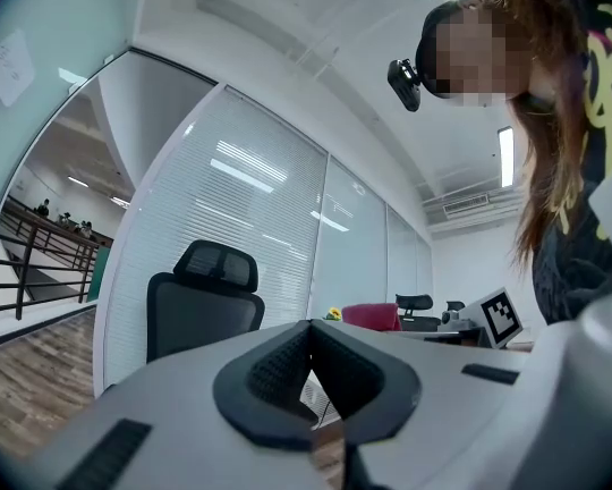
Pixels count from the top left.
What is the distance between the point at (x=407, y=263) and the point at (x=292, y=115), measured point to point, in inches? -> approx. 91.8 inches
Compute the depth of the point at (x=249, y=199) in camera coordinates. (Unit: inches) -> approx. 38.0 inches
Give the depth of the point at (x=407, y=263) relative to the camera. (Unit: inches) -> approx. 88.1 inches
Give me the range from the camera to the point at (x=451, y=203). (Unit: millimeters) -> approx. 2773 millimeters
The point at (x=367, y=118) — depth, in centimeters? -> approx. 195.8 centimeters
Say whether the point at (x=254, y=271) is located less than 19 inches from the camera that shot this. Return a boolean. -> false
